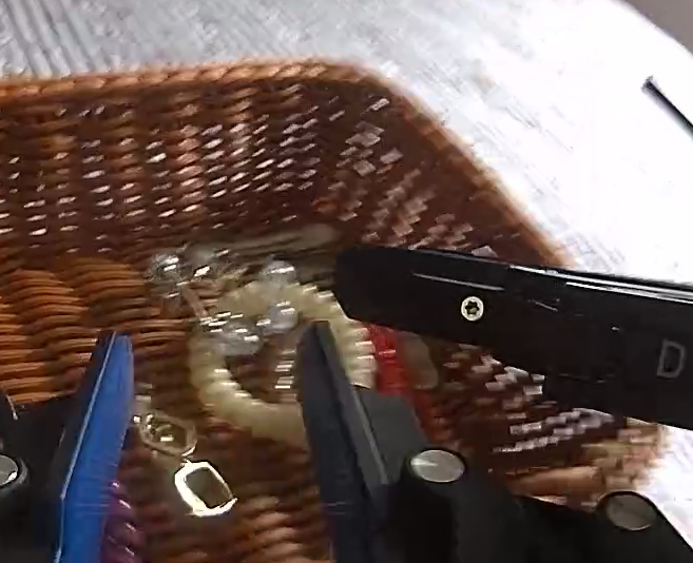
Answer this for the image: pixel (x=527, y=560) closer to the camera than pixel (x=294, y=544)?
Yes

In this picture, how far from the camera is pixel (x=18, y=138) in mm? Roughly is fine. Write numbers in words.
One hundred seventy-two millimetres

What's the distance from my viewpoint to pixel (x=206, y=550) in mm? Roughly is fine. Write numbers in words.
One hundred fifty-seven millimetres

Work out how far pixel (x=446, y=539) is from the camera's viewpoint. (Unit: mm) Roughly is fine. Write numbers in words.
Seventy-seven millimetres

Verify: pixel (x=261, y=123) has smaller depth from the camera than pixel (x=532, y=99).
Yes

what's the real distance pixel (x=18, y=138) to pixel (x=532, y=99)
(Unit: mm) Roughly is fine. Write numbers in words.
Four hundred forty-four millimetres

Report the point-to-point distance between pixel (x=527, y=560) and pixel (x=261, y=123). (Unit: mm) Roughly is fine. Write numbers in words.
One hundred ninety-three millimetres

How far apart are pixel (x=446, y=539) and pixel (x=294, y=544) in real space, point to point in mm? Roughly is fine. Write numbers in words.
One hundred three millimetres

